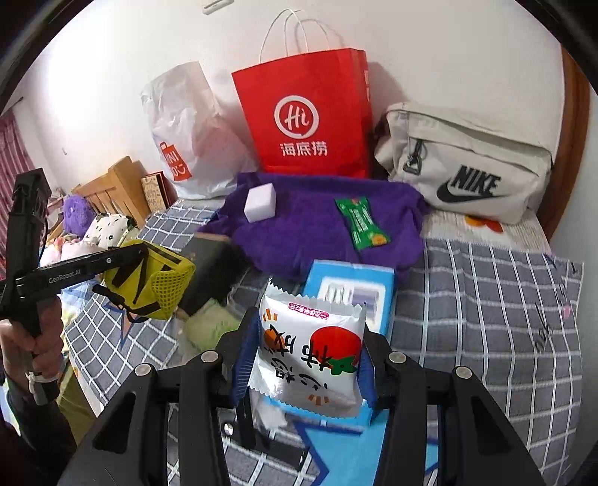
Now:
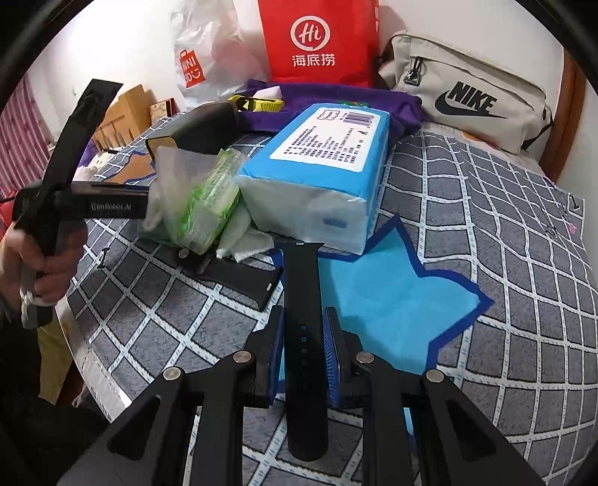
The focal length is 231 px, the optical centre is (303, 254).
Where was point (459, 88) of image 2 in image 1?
[462, 173]
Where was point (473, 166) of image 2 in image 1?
[475, 280]
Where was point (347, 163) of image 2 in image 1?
hidden
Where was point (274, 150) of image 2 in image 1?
hidden
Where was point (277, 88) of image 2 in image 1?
[270, 187]
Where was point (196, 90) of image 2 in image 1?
[185, 184]
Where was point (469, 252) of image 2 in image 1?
hidden
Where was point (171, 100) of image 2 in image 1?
[161, 174]
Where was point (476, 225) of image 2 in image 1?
hidden
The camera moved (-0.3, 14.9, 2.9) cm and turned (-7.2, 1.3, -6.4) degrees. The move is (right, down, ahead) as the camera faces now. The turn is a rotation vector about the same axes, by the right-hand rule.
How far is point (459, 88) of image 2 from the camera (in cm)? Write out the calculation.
Same point in image 1: (462, 173)
Lens distortion: too large to triangulate
Depth by eye: about 24.9 cm
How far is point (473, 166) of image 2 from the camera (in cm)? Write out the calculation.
Same point in image 1: (475, 280)
Lens distortion: too large to triangulate
Depth by eye: about 23.2 cm
